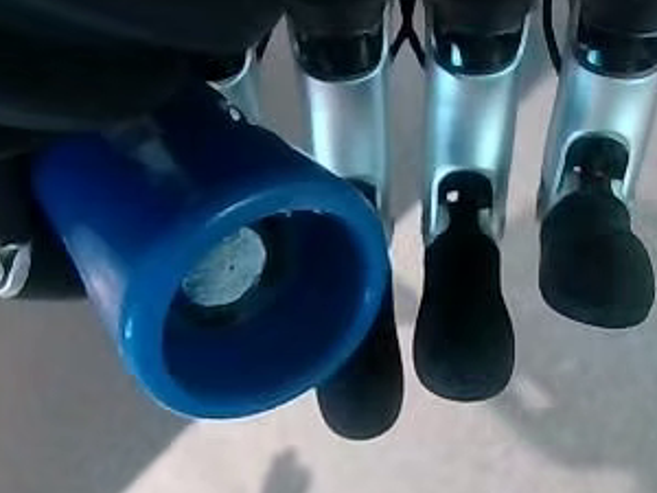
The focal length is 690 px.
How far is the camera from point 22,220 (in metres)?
0.084

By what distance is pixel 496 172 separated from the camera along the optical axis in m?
0.141

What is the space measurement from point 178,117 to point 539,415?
0.808 ft

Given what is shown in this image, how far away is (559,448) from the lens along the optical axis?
27.3 cm

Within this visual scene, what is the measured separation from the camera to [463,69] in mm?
124

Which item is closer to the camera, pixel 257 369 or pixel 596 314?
pixel 257 369

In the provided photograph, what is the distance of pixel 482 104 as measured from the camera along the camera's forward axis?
130mm

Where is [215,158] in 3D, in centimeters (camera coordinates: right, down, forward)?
(-1.1, -0.8, 7.3)

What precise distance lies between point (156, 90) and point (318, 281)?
1.18 inches

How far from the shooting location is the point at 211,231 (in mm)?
70

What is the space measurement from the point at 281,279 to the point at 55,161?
28mm

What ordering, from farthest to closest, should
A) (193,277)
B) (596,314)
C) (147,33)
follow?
(596,314), (193,277), (147,33)

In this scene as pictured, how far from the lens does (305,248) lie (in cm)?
8.6

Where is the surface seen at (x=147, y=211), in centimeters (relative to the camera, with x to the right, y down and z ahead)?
(-1.7, -0.3, 7.1)

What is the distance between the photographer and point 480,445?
0.284 metres

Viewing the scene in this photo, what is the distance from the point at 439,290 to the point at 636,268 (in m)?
0.034

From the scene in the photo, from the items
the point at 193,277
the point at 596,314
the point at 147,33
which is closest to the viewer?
the point at 147,33

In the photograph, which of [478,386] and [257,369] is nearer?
[257,369]

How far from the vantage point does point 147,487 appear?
32.2cm

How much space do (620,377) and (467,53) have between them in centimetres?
20.7

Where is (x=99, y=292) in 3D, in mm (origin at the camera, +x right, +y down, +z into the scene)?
(-23, 5, 72)

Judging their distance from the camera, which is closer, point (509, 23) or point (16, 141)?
point (16, 141)

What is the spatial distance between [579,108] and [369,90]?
0.125 ft
